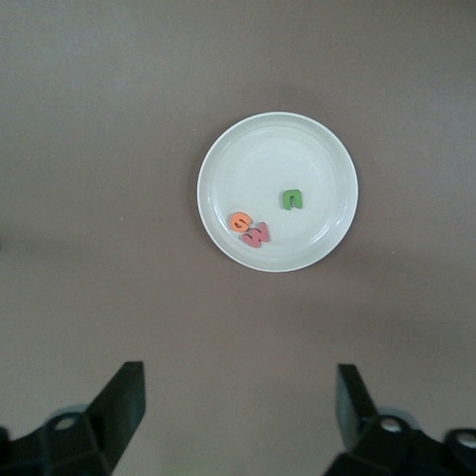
Q1. Which vertical way does the arm shift, in its camera's picture, to aim straight at the beige plate at x=322, y=159? Tell me briefly.
A1. Needs to go up.

Q2. How far forward must the end effector still travel before its fingertips come level with the beige plate at x=322, y=159? Tell me briefly.
A2. 33.7 centimetres along the approach axis.

Q3. What left-right shift would put the TCP in line with the beige plate at x=322, y=159? Tell me briefly.
A3. Estimate: 8.0 centimetres right.

